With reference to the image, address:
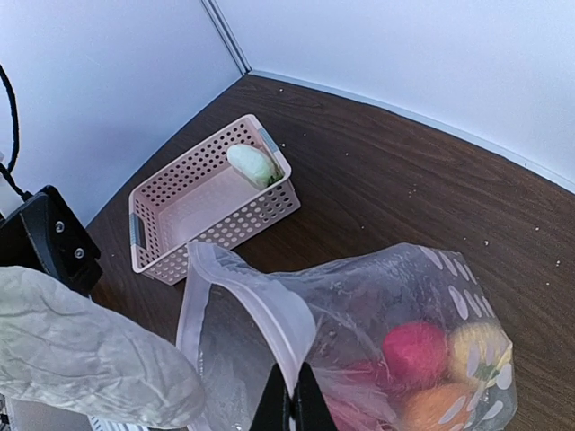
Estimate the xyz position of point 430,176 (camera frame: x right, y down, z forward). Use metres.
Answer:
(0.217, -0.058, 0.442)

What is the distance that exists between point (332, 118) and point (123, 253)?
0.53m

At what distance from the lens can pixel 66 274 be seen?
0.371 ft

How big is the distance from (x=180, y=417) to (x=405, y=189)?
425mm

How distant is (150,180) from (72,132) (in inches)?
12.98

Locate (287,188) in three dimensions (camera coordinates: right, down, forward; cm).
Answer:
(-0.7, -3.7, 44.6)

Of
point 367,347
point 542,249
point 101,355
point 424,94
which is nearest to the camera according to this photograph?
point 101,355

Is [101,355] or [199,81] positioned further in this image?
[199,81]

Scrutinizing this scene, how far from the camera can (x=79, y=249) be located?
0.517 ft

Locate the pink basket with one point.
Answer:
(162, 247)

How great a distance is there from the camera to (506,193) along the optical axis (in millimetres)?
378

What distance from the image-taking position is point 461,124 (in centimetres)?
47.2

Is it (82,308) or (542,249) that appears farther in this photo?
(542,249)

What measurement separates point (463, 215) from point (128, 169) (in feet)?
2.69

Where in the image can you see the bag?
(418, 355)

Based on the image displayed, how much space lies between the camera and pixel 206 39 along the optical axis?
30.05 inches

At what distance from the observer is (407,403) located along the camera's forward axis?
0.698 ft

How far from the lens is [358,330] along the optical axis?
0.26m

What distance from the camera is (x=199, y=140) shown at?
0.72 m
